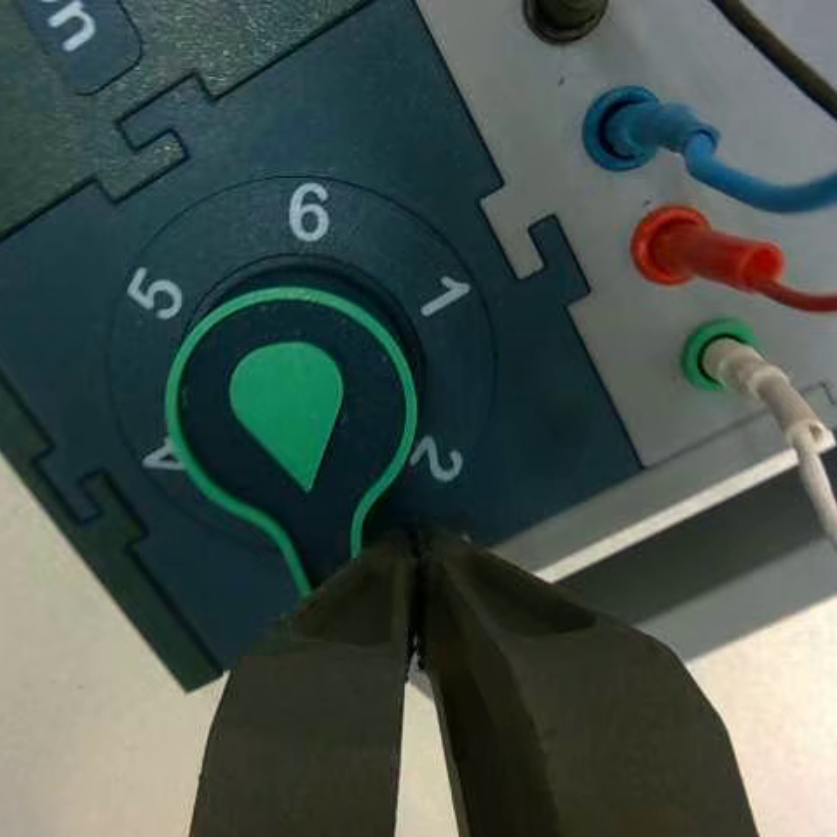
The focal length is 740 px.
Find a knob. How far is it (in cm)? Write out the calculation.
Position in the image: (293, 421)
Edges: (205, 316), (381, 495)
Apparent size = sqrt((381 - 205)^2 + (495 - 316)^2) = 251 px
Actual size: about 4.1 cm
Distance from the camera = focal length * actual size / apparent size = 740 * 4.1 / 251 = 12.1 cm
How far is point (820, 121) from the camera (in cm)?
12.4
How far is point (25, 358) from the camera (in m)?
0.139
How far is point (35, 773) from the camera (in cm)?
28.2
